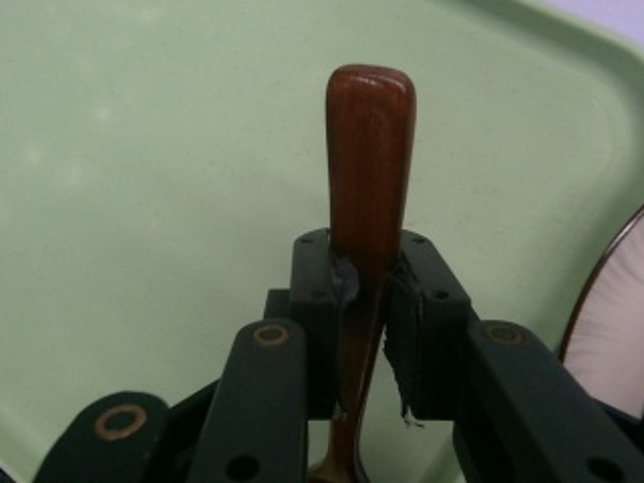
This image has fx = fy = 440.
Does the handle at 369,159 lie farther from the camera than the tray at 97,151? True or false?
false
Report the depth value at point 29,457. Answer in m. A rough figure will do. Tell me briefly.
Along the camera's viewing axis, point 29,457 is 0.20 m out.
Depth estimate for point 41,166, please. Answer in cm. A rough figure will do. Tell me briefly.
Measured from the camera, point 41,166 is 20 cm away.
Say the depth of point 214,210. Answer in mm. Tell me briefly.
The distance from the camera to point 214,210 is 180 mm.
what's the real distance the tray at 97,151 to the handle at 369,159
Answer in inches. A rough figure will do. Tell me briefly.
Taking depth into account, the tray at 97,151 and the handle at 369,159 are 6 in apart.
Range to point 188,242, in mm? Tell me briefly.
Point 188,242 is at a depth of 183 mm.
